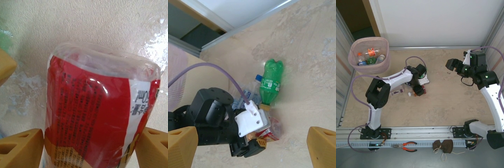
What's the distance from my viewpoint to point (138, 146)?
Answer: roughly 8.5 cm
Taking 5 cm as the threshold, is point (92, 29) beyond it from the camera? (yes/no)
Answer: yes
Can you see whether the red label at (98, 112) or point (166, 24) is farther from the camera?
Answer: point (166, 24)
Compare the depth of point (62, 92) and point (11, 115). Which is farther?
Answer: point (11, 115)
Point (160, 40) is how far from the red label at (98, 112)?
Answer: roughly 8.7 cm
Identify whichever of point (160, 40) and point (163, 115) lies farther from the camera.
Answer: point (163, 115)
